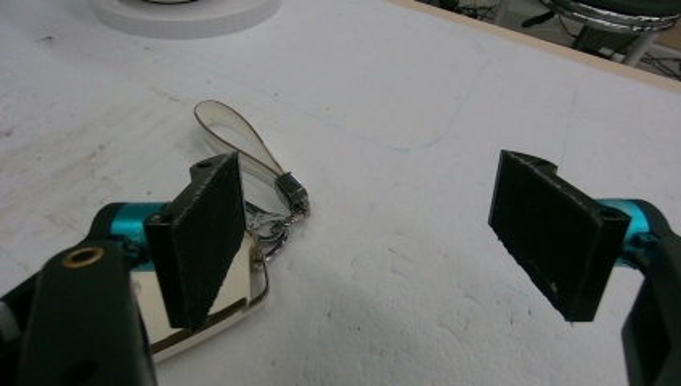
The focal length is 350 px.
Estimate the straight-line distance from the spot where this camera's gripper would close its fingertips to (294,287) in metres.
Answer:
0.06

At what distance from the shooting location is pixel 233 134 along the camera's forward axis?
0.21 m

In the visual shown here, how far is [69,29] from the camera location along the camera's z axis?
27.6 cm

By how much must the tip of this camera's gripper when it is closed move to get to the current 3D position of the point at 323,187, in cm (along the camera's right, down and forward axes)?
(-1.8, -0.9, 7.5)

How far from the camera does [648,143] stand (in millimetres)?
232

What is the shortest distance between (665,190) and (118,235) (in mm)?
272

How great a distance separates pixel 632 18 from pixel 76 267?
1.08 meters

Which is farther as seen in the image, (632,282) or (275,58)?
(275,58)

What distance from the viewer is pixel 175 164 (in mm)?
189

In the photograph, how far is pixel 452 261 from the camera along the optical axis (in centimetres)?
16.3

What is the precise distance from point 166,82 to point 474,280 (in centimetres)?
22.8

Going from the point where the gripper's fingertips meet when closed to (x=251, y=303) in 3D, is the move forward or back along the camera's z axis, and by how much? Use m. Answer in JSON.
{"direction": "forward", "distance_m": 0.020}

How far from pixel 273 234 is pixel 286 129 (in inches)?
3.16

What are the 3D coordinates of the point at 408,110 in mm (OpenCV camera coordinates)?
(47, -56, 238)

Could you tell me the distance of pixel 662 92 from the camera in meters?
0.28

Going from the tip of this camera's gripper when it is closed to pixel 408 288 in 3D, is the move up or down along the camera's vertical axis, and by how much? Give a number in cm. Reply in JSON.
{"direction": "down", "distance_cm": 3.6}

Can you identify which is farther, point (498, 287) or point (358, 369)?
point (498, 287)

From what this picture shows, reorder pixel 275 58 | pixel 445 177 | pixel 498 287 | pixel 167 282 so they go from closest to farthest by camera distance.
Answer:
pixel 167 282, pixel 498 287, pixel 445 177, pixel 275 58

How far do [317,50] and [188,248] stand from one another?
0.796ft

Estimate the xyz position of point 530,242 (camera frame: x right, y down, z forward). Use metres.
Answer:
(0.050, 0.013, 0.091)

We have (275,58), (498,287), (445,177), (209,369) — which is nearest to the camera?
(209,369)

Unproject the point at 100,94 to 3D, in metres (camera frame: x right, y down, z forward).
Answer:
(-0.156, -0.064, 0.225)

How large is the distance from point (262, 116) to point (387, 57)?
4.81 inches

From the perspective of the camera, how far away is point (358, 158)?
203 mm

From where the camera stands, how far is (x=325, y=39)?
294 mm

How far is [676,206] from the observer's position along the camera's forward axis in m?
0.20
